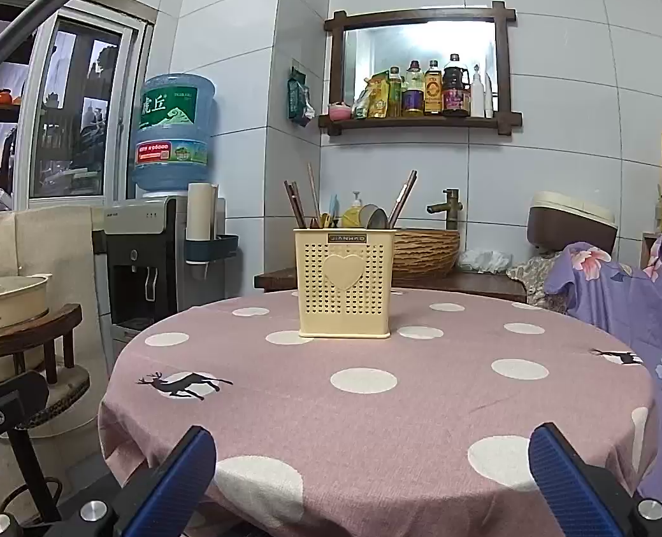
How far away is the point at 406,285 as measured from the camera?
1010mm

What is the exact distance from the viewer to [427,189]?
55.51 inches

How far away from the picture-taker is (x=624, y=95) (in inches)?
41.62

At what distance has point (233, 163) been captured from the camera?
1.260m

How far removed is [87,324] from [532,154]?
1.638 m

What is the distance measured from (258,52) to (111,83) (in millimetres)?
555

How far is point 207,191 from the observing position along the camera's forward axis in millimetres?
1062

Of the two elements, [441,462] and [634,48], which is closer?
[441,462]

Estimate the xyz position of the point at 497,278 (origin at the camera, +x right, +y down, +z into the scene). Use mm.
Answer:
(516, 24, 1142)

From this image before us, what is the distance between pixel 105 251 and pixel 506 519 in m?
1.327

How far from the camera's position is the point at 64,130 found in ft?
3.387

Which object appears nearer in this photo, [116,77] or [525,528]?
[525,528]

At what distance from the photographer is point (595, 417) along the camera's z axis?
0.906 feet

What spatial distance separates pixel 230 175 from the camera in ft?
4.162

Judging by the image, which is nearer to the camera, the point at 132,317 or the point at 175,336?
the point at 175,336

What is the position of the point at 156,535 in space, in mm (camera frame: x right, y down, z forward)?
(-43, 59, 68)

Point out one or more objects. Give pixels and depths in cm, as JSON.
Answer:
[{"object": "basket", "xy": [427, 252], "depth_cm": 105.8}]

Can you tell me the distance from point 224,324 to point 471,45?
1342mm
